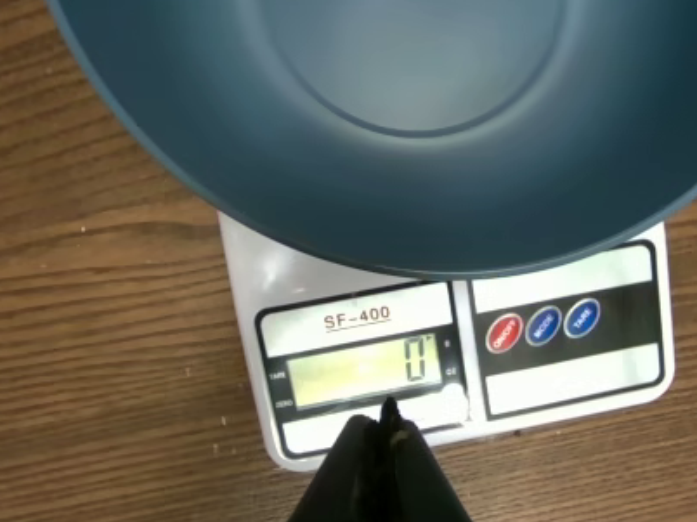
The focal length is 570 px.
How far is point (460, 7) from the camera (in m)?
0.18
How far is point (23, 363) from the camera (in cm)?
20.5
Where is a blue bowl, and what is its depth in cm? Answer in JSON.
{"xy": [446, 103], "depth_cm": 18.0}
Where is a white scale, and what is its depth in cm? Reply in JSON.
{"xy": [531, 349], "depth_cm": 20.1}
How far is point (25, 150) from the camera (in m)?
0.20
